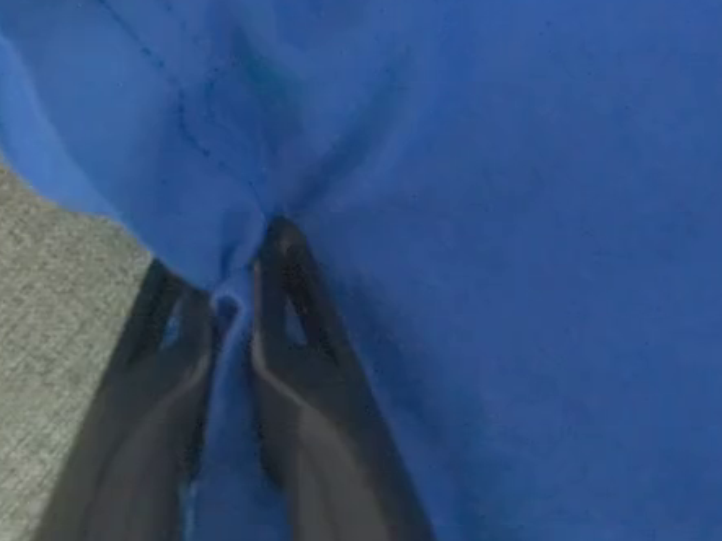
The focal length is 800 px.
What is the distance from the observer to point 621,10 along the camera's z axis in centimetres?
10.9

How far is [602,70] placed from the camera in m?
0.11

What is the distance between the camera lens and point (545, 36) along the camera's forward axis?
0.11 meters

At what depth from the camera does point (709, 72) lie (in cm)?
10.9

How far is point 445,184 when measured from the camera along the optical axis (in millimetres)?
106

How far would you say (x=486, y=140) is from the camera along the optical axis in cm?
10.8
